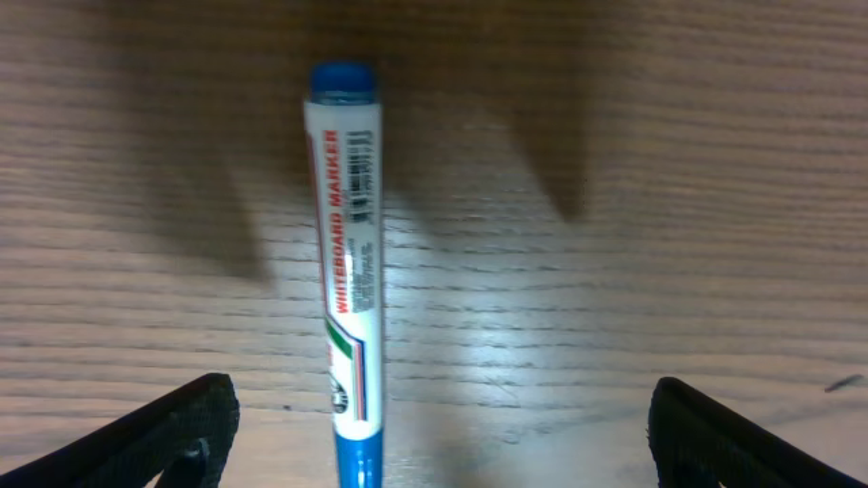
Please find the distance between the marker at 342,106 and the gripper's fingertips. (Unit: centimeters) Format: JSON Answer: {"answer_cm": 6.4}
